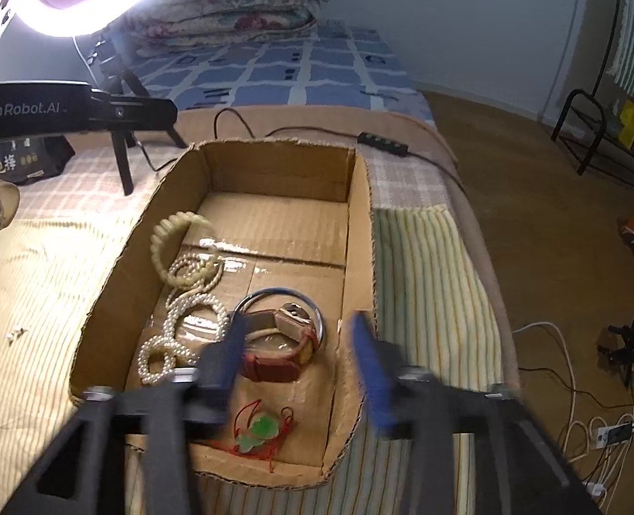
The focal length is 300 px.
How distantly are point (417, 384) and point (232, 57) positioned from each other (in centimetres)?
92.0

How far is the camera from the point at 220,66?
0.652m

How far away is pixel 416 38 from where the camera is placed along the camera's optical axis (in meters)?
1.130

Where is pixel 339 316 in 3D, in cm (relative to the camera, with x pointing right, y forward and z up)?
(1.7, 22.6, -4.6)

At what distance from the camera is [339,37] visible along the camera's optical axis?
89.1 cm

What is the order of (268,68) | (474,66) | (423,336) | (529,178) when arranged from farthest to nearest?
(474,66), (529,178), (268,68), (423,336)

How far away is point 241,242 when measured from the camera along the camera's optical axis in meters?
0.264

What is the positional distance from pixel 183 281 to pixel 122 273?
0.057m

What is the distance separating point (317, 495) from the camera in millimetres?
149

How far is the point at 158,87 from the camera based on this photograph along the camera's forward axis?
56.2 centimetres

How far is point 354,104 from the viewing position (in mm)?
490

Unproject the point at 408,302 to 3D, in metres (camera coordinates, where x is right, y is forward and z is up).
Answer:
(0.076, 0.235, -0.037)

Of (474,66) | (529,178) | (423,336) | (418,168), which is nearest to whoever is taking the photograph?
(423,336)

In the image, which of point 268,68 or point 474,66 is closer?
point 268,68

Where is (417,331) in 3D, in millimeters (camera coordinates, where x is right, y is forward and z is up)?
(80, 221, -59)

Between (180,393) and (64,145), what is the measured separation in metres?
0.542

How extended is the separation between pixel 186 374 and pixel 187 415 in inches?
0.56

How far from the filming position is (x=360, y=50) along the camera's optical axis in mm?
783

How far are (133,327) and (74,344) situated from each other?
0.081m

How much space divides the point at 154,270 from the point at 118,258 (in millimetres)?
43

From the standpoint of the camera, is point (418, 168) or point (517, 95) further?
point (517, 95)

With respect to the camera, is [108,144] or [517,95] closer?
[108,144]

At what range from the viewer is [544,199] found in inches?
34.49
